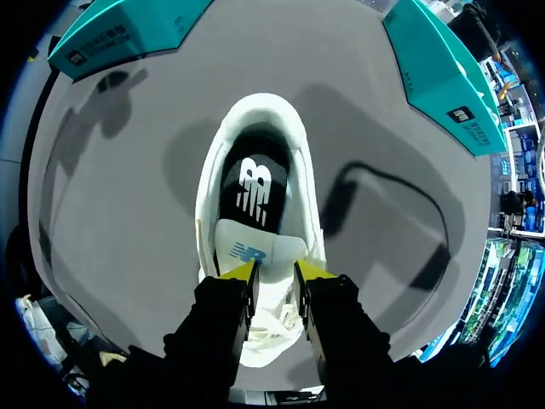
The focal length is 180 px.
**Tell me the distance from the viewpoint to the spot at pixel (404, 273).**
0.231 m from the camera.

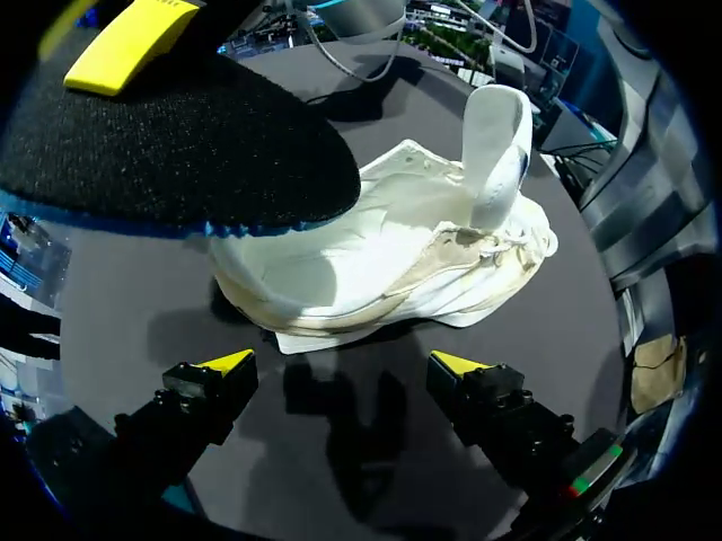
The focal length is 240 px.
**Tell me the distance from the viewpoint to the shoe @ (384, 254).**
0.200 m from the camera.

